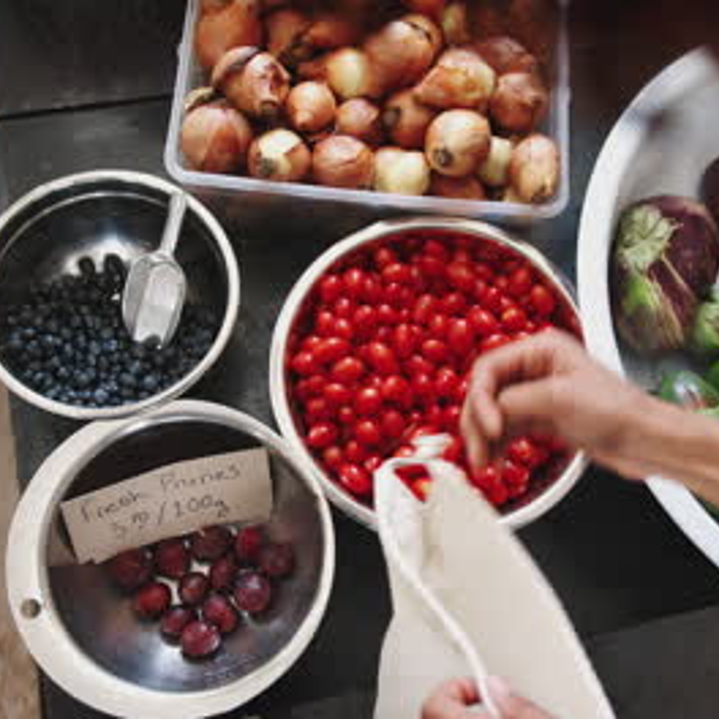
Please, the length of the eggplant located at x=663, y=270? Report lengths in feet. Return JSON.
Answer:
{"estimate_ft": 0.5}
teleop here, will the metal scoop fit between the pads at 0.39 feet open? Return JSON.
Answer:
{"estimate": true}
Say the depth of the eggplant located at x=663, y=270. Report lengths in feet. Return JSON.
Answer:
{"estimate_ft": 4.5}
